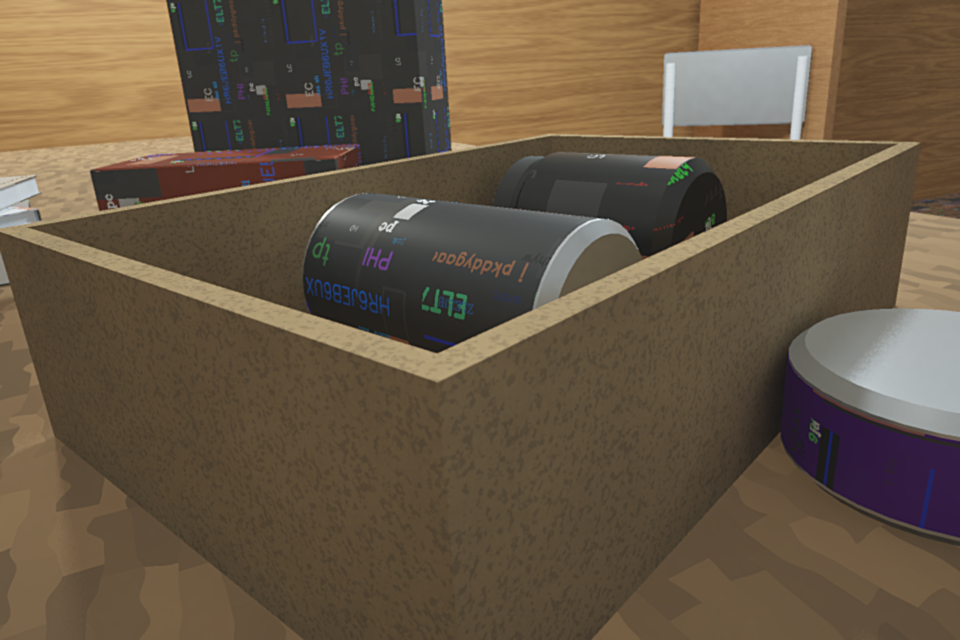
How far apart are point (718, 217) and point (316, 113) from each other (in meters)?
0.257

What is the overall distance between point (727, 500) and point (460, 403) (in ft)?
0.399

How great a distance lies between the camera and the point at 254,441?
0.140m

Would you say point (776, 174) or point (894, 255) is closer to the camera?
point (894, 255)

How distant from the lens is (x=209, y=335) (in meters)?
0.140

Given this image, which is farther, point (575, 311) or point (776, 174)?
point (776, 174)

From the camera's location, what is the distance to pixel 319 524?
0.131 m

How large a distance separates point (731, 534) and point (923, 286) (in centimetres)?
24.7

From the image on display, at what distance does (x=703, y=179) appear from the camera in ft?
1.020

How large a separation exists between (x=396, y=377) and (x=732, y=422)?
0.120 meters

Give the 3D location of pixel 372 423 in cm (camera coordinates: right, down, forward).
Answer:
(-1.7, 1.6, 10.9)

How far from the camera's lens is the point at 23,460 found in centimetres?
23.3

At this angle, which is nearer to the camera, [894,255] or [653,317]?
[653,317]

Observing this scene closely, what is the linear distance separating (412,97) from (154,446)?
298mm

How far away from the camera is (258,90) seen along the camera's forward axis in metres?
0.445

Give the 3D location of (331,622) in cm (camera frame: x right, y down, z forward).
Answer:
(-3.0, 6.1, 14.0)

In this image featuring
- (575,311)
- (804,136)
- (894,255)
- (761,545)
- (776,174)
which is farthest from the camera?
(804,136)

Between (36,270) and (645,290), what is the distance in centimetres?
17.7

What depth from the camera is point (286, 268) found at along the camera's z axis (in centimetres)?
29.9

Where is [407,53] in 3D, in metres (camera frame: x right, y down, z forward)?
(-0.043, -0.159, 0.415)

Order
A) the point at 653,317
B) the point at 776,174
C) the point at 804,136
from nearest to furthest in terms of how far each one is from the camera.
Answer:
the point at 653,317, the point at 776,174, the point at 804,136

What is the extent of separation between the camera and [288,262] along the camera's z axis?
0.299 m

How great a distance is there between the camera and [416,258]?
236 mm
